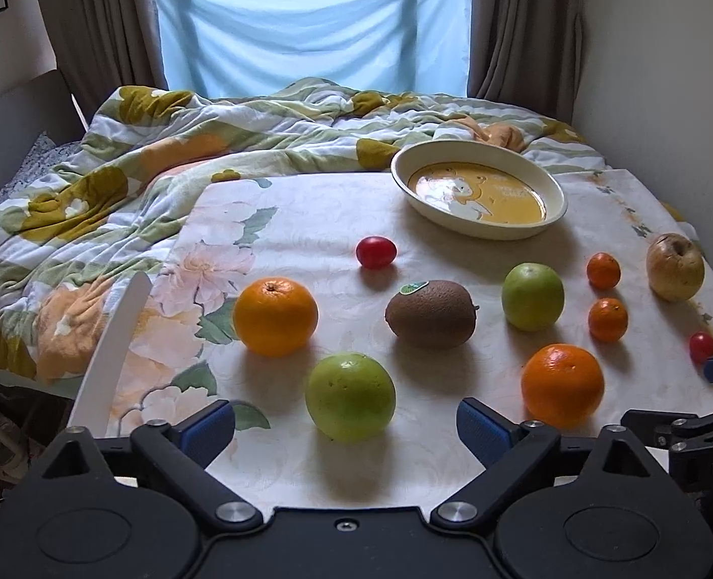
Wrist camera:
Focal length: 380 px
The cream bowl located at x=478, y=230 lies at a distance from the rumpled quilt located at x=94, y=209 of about 0.885 metres.
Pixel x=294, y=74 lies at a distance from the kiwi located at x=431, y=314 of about 1.484 metres.
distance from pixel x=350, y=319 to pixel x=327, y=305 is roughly 0.023 metres
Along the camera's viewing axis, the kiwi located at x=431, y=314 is 0.242 metres out.
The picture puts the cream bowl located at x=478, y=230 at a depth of 0.324 metres.
